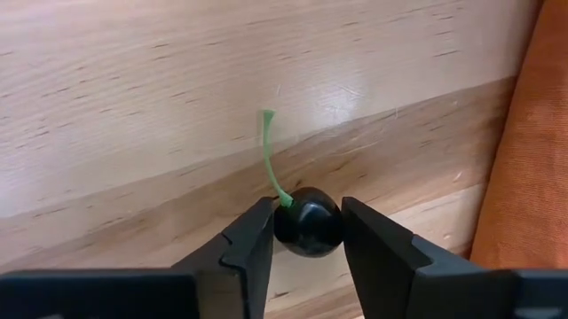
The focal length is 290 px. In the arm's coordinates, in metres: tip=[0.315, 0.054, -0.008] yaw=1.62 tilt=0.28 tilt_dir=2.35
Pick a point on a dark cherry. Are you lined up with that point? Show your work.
Dark cherry: at (307, 221)
Where the gripper would land: (312, 212)
Error right in the picture ≈ -0.005 m
Error up in the picture ≈ 0.000 m
Picture right, in the arm's axes = (cos(yaw), sin(yaw)) = (cos(1.62), sin(1.62)) = (-0.049, 0.999)
Picture up, in the arm's axes = (-sin(yaw), cos(yaw)) = (-0.999, -0.049)
Move = error right * picture right + error up * picture up = -0.005 * (-0.049, 0.999) + 0.000 * (-0.999, -0.049) = (0.000, -0.005) m
Goal = tip + move = (0.315, 0.054) + (0.000, -0.005) = (0.315, 0.049) m
Distance to move = sqrt(0.000^2 + (-0.005)^2) = 0.005 m
Lined up (within 0.02 m)? 0.005 < 0.02, so yes
